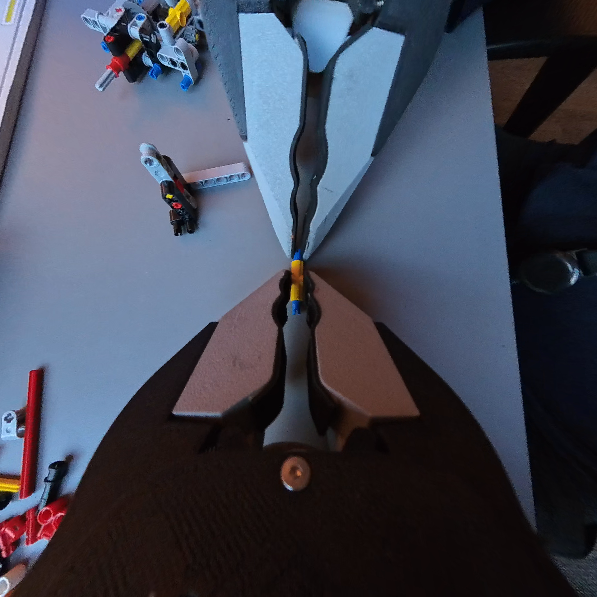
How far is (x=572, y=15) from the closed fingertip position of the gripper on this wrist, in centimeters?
34.9

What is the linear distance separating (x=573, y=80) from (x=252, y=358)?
1.583ft

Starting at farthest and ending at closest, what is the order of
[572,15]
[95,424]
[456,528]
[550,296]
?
[572,15] → [550,296] → [95,424] → [456,528]

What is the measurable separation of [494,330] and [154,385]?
17.4 cm

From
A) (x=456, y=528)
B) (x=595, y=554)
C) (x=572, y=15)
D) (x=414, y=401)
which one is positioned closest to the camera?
(x=456, y=528)

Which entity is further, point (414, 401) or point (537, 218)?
point (537, 218)

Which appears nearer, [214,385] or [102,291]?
[214,385]

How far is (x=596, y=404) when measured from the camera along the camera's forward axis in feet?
0.607

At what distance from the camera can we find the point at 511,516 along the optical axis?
4.8 centimetres

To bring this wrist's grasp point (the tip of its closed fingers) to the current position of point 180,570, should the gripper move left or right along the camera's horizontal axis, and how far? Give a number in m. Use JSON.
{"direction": "left", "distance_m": 0.018}

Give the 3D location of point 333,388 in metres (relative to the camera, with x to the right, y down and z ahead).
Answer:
(0.010, 0.025, 0.071)

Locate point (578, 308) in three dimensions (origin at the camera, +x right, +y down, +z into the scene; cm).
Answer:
(19.9, 0.7, 17.8)

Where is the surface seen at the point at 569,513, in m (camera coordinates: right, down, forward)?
(0.242, 0.192, 0.224)

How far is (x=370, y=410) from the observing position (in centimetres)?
6.5

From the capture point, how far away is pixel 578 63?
0.275 metres

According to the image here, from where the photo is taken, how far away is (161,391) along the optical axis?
7.0cm

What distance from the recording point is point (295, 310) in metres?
0.147

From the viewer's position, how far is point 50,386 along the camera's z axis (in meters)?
0.142

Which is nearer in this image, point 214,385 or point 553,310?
point 214,385

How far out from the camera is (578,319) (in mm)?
179

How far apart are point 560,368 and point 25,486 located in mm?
356

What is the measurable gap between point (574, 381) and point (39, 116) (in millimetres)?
443

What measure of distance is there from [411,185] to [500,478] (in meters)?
0.164

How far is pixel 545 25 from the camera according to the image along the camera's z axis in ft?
0.733

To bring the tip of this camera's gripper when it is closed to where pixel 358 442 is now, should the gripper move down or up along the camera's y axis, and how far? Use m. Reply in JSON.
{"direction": "down", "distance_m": 0.048}

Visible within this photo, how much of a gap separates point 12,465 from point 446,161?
31.5cm

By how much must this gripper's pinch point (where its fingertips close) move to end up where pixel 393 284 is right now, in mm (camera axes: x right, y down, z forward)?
(59, 6, 1)
